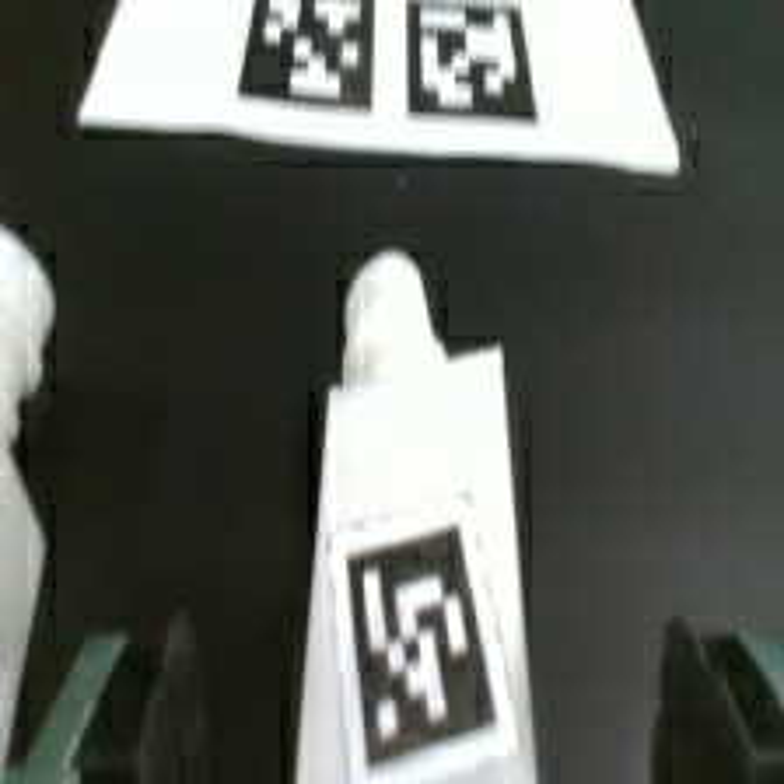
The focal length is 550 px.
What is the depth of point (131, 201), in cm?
17.7
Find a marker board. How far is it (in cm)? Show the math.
Pixel: (386, 71)
Edge pixels: (104, 49), (656, 88)
Span in pixels = sqrt((656 - 104)^2 + (88 - 49)^2) = 553 px
True span ≈ 21.2 cm
Distance from the camera = focal length * true span / span in pixels = 550 * 21.2 / 553 = 21.1 cm
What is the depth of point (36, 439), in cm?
14.0
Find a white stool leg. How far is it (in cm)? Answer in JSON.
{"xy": [414, 526], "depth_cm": 9.5}
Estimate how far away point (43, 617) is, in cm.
12.2
